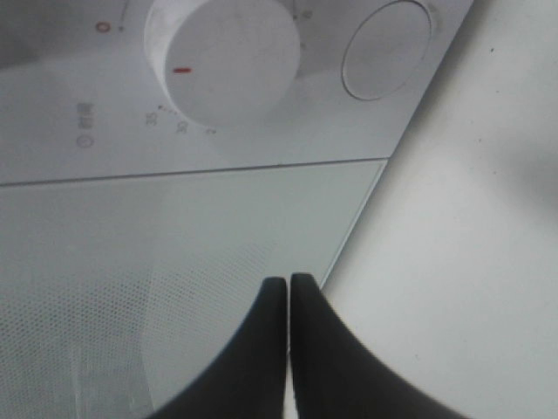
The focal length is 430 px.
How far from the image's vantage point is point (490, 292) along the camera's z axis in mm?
169

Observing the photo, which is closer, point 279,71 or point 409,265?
point 279,71

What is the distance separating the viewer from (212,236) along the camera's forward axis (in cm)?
17.2

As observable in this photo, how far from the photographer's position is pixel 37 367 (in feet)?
0.582

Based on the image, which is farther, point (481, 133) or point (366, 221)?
point (366, 221)

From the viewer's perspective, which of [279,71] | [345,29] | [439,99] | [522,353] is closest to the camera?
[279,71]

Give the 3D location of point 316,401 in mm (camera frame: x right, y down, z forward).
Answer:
(5, 30, 64)

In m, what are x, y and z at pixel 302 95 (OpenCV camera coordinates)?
(0.008, -0.033, 0.145)

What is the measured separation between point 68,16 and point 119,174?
48 millimetres

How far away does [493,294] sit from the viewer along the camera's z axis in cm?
16.8

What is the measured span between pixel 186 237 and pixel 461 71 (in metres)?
0.128

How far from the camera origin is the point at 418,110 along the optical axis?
0.198 m

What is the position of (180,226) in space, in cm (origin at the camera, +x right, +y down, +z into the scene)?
(-3.7, 1.2, 16.1)

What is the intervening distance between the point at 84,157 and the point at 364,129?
10.0cm

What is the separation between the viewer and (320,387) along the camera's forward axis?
68mm

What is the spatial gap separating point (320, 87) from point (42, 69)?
0.082 metres

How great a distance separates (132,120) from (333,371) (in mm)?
88

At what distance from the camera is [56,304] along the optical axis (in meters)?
0.159

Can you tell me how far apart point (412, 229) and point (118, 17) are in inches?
5.95

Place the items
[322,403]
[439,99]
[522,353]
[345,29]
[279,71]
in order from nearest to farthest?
[322,403]
[279,71]
[345,29]
[522,353]
[439,99]

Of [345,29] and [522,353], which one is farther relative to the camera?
[522,353]

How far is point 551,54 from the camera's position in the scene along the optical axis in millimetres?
148

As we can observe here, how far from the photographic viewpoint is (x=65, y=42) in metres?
0.104
